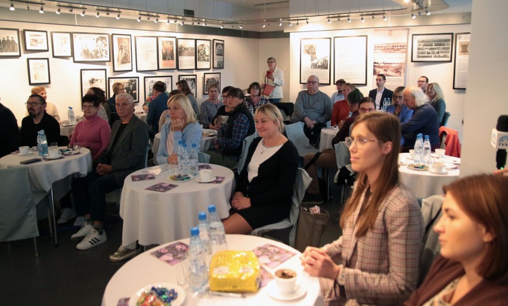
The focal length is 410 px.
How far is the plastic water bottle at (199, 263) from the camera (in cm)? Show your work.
Opposite edges: (197, 226), (198, 292)
Physical size ≈ 29.0 cm
Size in pixels = √((198 - 197)² + (292 - 226)²) = 66 px
Depth = focal length · physical size / size in pixels = 410 · 29.0 / 66 = 180.2 cm
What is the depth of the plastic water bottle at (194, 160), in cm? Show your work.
Opposite edges: (194, 143), (193, 176)
Physical size ≈ 30.9 cm
Size in pixels = √((194 - 193)² + (176 - 143)²) = 33 px
Depth = focal length · physical size / size in pixels = 410 · 30.9 / 33 = 383.9 cm
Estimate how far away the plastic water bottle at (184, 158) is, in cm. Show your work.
Opposite edges: (183, 143), (184, 174)
Physical size ≈ 29.0 cm
Size in pixels = √((184 - 183)² + (174 - 143)²) = 31 px
Depth = focal length · physical size / size in pixels = 410 · 29.0 / 31 = 383.5 cm
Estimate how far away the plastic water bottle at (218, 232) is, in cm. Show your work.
Opposite edges: (211, 204), (220, 250)
Physical size ≈ 24.8 cm
Size in pixels = √((220 - 211)² + (250 - 204)²) = 47 px
Depth = focal length · physical size / size in pixels = 410 · 24.8 / 47 = 216.3 cm
